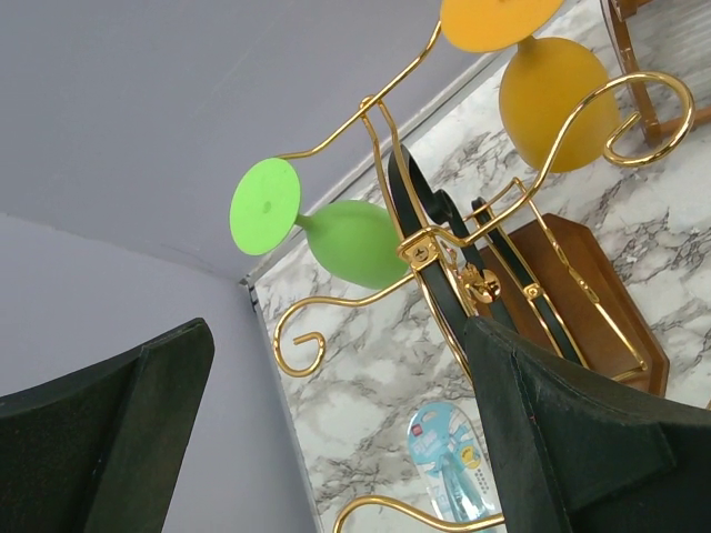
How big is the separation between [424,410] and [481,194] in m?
0.265

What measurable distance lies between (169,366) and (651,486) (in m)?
0.105

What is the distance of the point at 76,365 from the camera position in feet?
1.551

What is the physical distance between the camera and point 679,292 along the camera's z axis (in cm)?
38.6

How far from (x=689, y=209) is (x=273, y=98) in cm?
46.6

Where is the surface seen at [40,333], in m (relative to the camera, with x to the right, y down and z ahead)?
(-0.345, 0.066, 0.465)

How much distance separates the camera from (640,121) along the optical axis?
41.5 centimetres

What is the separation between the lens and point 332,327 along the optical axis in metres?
0.614

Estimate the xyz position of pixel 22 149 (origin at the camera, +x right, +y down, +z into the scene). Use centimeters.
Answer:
(-37.4, -13.6, 47.8)

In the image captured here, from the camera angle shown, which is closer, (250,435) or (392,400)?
(392,400)

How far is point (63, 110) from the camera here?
46.3 centimetres

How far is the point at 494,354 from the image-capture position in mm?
121

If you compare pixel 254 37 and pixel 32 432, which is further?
pixel 254 37

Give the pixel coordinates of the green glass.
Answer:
(350, 239)

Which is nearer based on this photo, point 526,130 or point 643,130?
point 526,130

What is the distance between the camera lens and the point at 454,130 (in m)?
0.583

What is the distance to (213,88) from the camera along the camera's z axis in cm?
50.7

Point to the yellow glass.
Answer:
(550,94)

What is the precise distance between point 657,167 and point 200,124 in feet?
1.669
